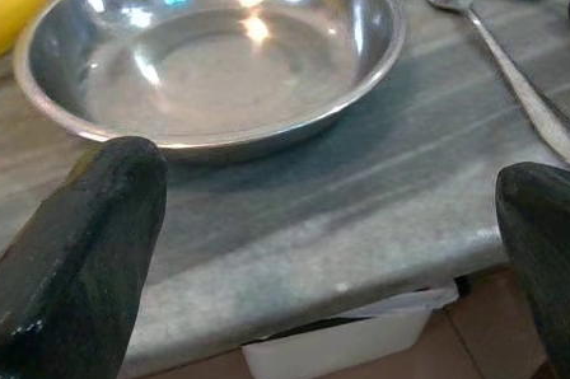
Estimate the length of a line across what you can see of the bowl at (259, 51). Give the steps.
Actual size ≈ 15.6 cm
Endpoints: (15, 51), (398, 51)
Apparent size = 398 - 15 = 383 px
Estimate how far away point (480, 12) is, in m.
0.282
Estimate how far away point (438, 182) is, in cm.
19.4
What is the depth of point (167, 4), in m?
0.264
